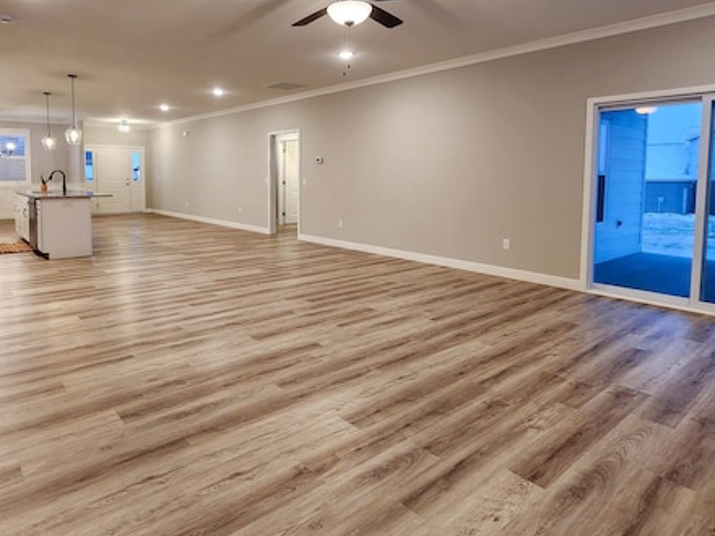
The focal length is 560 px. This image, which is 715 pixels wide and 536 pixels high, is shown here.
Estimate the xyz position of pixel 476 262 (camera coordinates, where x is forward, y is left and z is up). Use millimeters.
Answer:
(7452, -1544, 60)

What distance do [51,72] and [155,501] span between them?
8033 millimetres

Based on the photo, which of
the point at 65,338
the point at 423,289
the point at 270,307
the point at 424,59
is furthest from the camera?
the point at 424,59

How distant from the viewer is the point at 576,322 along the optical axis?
196 inches

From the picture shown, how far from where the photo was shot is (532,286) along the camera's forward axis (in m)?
6.54

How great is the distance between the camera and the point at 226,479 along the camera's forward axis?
88.5 inches

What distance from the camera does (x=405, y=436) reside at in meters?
2.70

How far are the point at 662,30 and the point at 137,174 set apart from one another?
1389 centimetres

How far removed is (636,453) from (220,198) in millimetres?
11381

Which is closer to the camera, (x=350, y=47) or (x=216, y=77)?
(x=350, y=47)

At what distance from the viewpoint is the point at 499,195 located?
7115 mm

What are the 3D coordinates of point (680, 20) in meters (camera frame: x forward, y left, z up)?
(5.46, -2.92, 2.24)

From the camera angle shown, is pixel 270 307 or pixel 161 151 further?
pixel 161 151

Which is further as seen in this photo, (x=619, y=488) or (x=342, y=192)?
(x=342, y=192)

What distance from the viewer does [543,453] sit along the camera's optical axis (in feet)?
8.43

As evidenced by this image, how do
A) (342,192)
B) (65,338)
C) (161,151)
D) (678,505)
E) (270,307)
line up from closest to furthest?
(678,505) → (65,338) → (270,307) → (342,192) → (161,151)

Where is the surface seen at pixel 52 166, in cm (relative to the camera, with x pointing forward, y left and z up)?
(1473, 813, 269)

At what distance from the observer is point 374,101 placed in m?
8.85

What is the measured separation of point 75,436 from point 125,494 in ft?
2.15

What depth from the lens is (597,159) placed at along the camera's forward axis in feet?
20.4

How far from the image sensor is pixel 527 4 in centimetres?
523

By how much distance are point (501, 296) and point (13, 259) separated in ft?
22.1

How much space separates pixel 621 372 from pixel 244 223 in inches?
372
